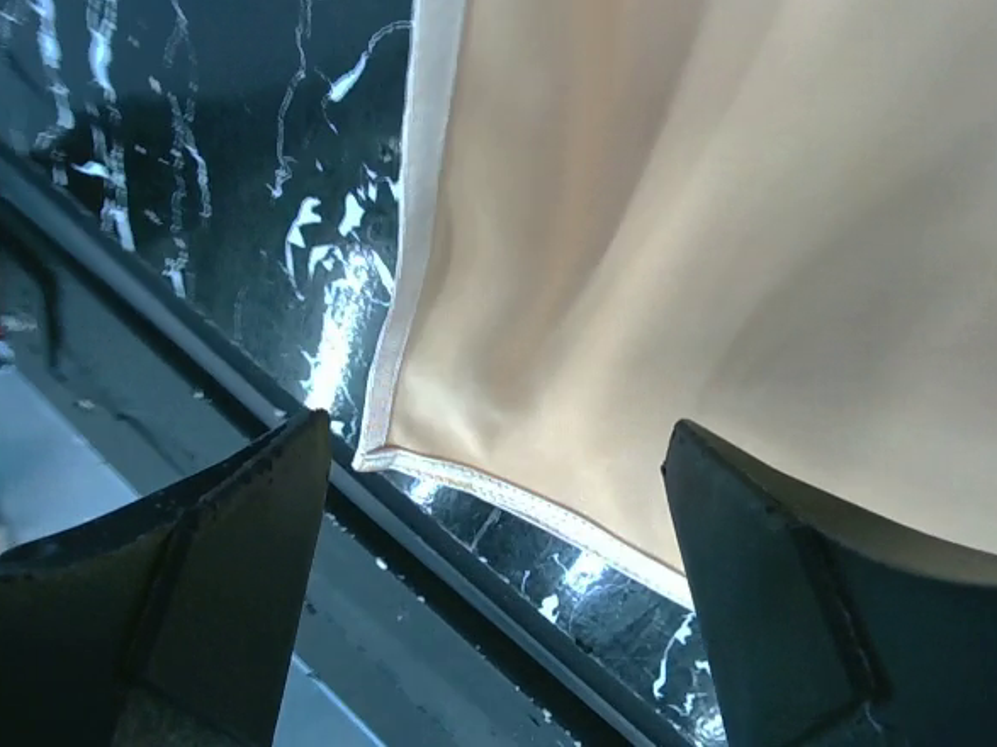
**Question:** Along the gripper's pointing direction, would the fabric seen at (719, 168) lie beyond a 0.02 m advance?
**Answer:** Yep.

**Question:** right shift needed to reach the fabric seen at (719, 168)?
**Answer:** Yep.

